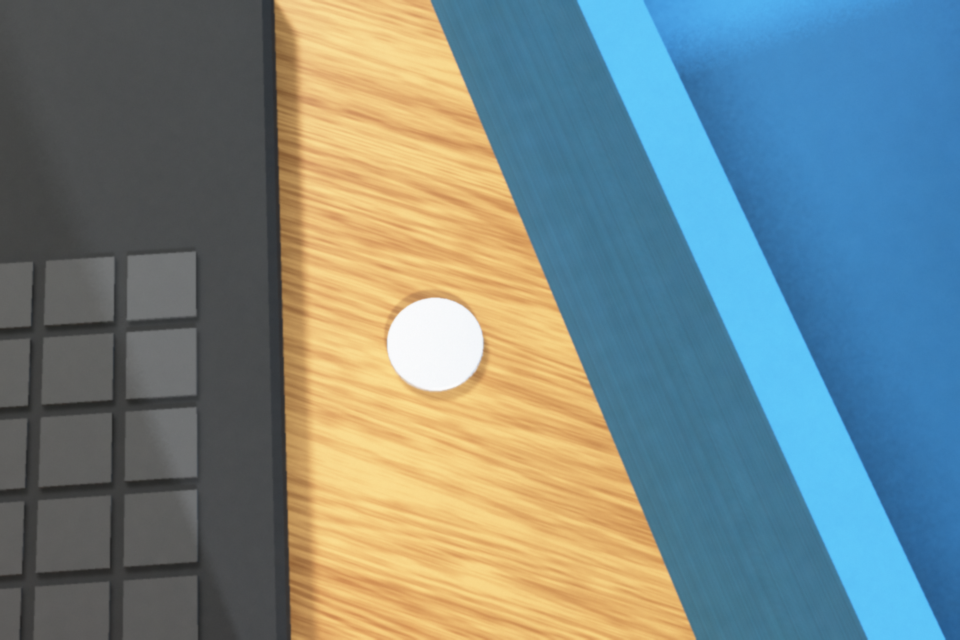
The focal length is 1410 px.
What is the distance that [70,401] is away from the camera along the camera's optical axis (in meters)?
0.318

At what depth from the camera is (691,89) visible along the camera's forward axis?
357 mm

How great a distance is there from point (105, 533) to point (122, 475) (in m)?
0.013

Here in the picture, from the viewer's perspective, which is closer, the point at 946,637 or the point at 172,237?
the point at 946,637

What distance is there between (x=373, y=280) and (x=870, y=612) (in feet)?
0.568

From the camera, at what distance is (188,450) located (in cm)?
31.5

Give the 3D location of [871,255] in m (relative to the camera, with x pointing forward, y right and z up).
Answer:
(0.342, 0.095, 0.016)

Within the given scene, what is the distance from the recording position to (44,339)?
323 mm

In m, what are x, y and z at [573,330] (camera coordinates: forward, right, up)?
(0.331, 0.022, -0.002)

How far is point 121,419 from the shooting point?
318mm

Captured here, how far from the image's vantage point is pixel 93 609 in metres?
0.303

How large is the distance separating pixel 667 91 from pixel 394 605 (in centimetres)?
14.5

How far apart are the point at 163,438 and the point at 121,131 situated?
0.258ft

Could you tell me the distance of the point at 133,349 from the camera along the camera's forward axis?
1.058 ft

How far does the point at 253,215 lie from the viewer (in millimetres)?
335

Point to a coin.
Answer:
(435,344)

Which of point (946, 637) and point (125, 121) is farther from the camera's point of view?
point (125, 121)

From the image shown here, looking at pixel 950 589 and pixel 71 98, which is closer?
pixel 950 589
